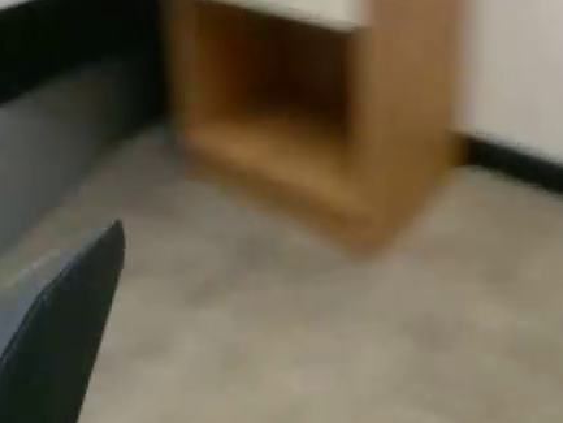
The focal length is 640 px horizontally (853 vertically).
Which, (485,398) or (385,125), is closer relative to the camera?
(485,398)

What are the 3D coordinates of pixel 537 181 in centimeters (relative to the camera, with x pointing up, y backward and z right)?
(3.9, -108.1, 44.6)

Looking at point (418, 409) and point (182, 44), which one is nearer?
point (418, 409)

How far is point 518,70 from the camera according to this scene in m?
1.045

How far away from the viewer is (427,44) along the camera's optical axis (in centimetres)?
97.4

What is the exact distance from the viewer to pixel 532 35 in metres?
1.009

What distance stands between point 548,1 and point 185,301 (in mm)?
660

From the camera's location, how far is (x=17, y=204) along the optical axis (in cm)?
105.4

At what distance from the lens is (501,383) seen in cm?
76.9

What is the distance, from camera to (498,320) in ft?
2.786

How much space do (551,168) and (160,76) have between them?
2.668ft

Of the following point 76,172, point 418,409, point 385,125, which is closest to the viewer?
point 418,409

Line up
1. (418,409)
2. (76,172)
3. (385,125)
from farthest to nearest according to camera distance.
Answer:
(76,172) > (385,125) > (418,409)

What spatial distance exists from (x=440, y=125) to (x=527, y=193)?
178 millimetres

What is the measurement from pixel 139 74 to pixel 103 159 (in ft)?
0.535

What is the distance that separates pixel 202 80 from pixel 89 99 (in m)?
0.212

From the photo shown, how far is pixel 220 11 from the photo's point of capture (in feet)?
3.711

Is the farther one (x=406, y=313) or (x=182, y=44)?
(x=182, y=44)

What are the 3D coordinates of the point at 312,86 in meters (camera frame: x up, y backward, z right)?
(0.189, -1.277, 0.065)

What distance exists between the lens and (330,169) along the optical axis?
1.035 metres

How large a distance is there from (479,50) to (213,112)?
1.580 feet

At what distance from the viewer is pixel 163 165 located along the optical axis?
1.222m

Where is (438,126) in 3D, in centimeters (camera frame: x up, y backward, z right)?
(10.8, -106.2, 26.7)
